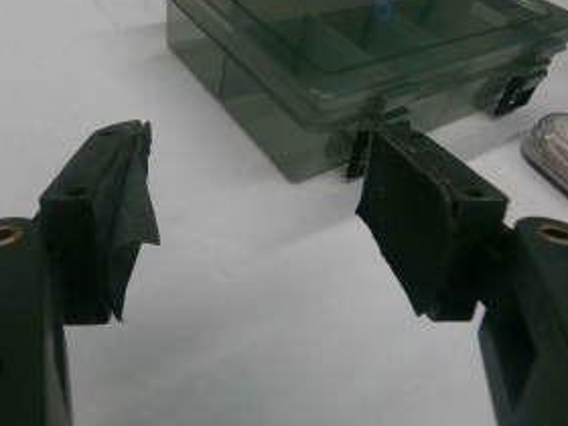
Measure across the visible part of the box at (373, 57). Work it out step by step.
Actual size ≈ 20.5 cm
Edge pixels: (194, 73), (566, 41)
Size in pixels = √((566 − 194)² + (73 − 41)²) = 373 px
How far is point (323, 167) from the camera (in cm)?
19.6
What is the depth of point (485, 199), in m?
0.077
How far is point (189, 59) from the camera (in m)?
0.238
